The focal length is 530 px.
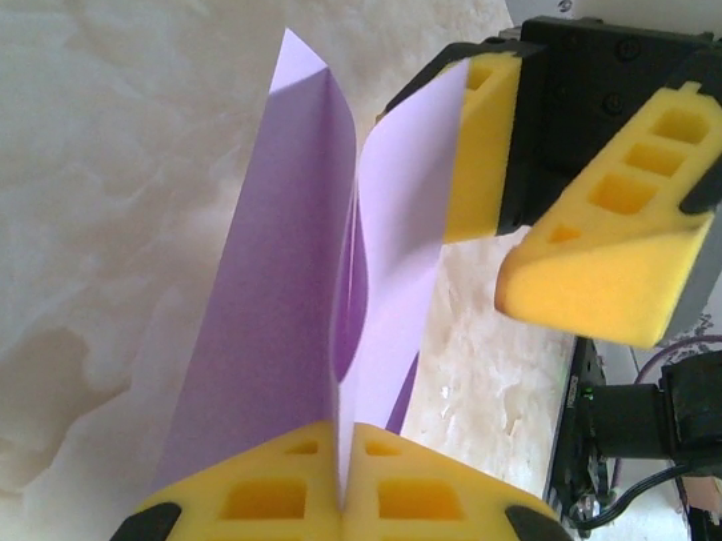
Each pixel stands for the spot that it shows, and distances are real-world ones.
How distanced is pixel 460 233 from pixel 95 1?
130mm

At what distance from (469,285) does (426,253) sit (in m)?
0.21

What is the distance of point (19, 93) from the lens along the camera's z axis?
12.8cm

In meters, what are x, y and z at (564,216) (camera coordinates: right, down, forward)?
(0.041, -0.011, 0.107)

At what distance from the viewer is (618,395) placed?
457 millimetres

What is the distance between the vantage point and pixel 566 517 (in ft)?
1.34

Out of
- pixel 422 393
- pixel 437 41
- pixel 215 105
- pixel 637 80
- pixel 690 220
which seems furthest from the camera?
pixel 437 41

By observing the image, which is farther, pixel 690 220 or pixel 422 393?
pixel 422 393

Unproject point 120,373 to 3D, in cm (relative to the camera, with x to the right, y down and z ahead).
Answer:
(-6.5, 2.8, 13.9)

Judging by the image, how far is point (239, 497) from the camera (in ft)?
0.23

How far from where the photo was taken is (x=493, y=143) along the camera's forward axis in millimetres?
151

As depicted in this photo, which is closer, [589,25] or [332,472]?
[332,472]

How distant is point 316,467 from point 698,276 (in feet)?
0.29

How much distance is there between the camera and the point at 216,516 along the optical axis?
63 millimetres

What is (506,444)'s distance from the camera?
0.35 m

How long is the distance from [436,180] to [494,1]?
478mm

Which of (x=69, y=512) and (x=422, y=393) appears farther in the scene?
(x=422, y=393)

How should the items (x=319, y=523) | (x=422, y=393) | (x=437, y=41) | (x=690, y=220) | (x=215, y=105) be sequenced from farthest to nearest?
(x=437, y=41) → (x=422, y=393) → (x=215, y=105) → (x=690, y=220) → (x=319, y=523)

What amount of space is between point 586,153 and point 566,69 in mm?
27

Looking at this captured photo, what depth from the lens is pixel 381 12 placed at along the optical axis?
308 millimetres

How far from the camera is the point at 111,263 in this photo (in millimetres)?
142

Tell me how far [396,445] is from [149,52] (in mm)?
147

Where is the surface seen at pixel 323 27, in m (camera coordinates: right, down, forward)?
(-0.019, -0.119, 0.252)
